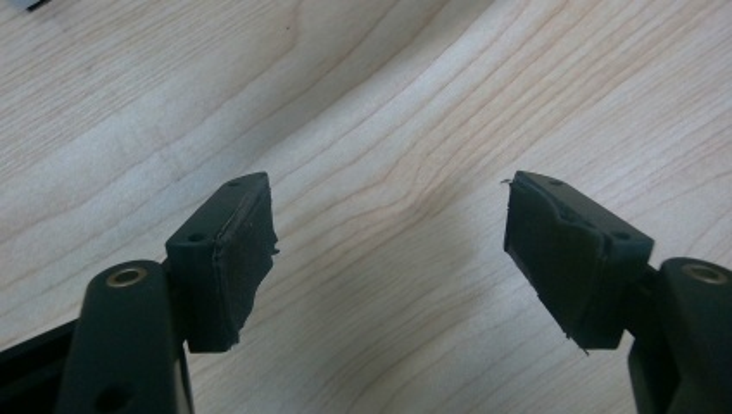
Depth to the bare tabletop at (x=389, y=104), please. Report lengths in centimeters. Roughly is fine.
About 12cm.

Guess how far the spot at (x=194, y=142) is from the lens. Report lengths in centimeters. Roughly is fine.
About 12cm.

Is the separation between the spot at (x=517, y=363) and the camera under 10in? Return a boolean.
True

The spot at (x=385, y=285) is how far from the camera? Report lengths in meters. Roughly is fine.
About 0.12m.

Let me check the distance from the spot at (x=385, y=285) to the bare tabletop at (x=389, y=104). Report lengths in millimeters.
About 59mm.

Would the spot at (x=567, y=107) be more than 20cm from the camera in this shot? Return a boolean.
False

